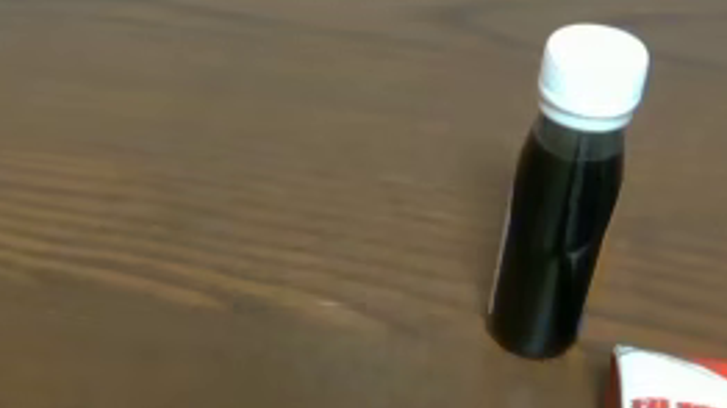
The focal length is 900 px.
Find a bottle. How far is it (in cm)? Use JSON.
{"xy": [595, 56], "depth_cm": 25.3}
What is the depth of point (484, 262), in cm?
35.5
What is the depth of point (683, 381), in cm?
26.9
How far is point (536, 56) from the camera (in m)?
0.478
